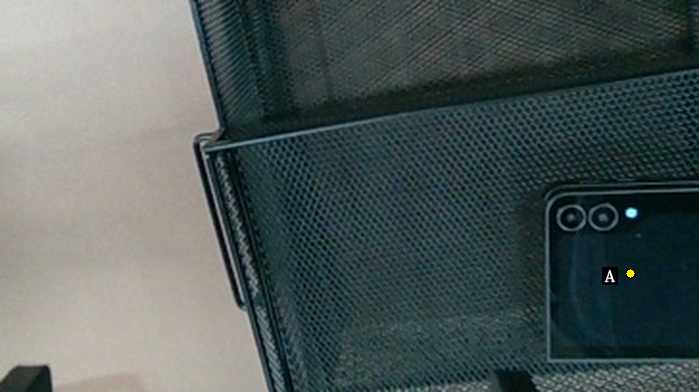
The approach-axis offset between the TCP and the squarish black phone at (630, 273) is 15 centimetres.
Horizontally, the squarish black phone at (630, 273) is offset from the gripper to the right.
